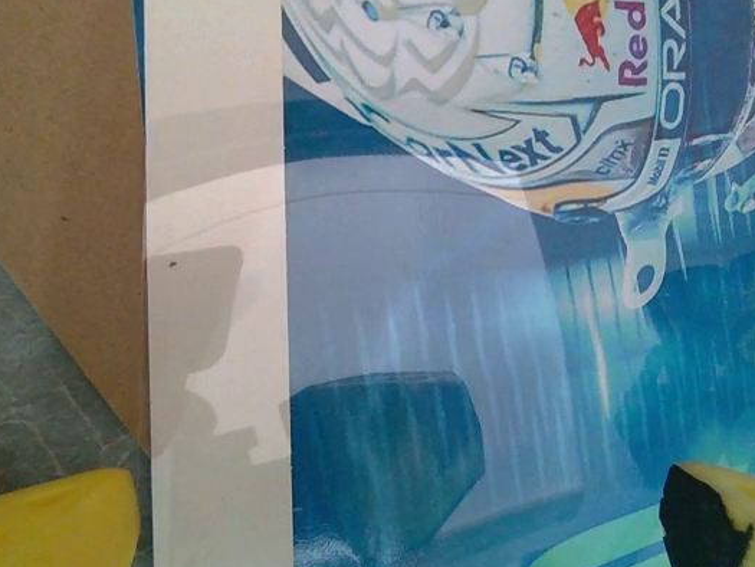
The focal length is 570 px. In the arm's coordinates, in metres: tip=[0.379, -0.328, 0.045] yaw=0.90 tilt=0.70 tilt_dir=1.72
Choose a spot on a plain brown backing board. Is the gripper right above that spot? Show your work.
Plain brown backing board: pixel (42, 88)
Going straight down, the gripper lands at: (343, 458)
Gap right in the image ≈ -0.054 m
Gap up in the image ≈ 0.068 m
Image right, in the arm's axes = (cos(yaw), sin(yaw)) = (cos(0.90), sin(0.90)) = (0.622, 0.783)
Image up, in the arm's axes = (-sin(yaw), cos(yaw)) = (-0.783, 0.622)
Move = gap right × image right + gap up × image up = -0.054 × (0.622, 0.783) + 0.068 × (-0.783, 0.622) = (-0.087, 0.000) m
New position = tip + move = (0.379, -0.328) + (-0.087, 0.000) = (0.292, -0.328) m
Length of the move = √((-0.087)² + 0.000²) = 0.087 m
Lined up (within 0.02 m)? 0.087 ≥ 0.02, so no
